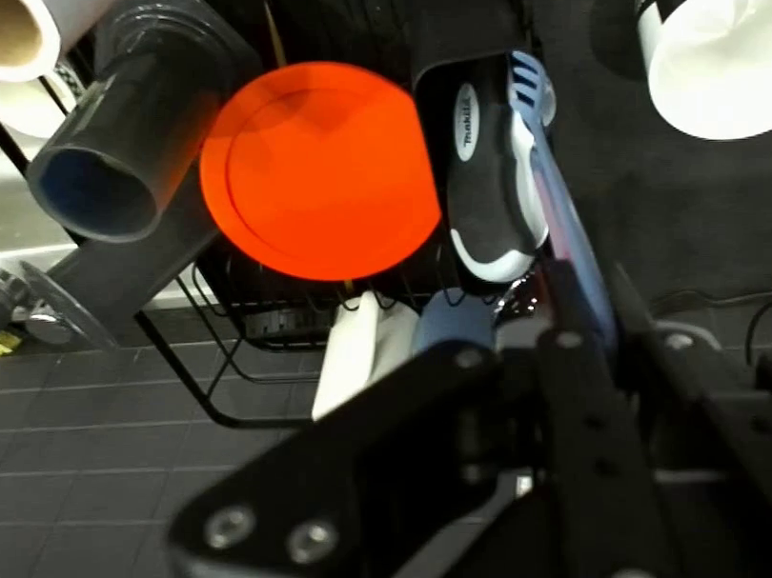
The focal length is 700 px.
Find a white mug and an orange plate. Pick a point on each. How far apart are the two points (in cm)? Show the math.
White mug: at (736, 27), depth ≈ 39.7 cm
Orange plate: at (316, 174), depth ≈ 46.2 cm
Gap across the image ≈ 26.3 cm
Depth gap = 46.2 - 39.7 = 6.5 cm
Distance = sqrt(gap across the image^2 + depth gap^2) = sqrt(26.3^2 + 6.5^2) = 27.1 cm
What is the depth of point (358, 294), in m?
0.551
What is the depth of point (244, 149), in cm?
44.8
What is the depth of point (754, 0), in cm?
37.4
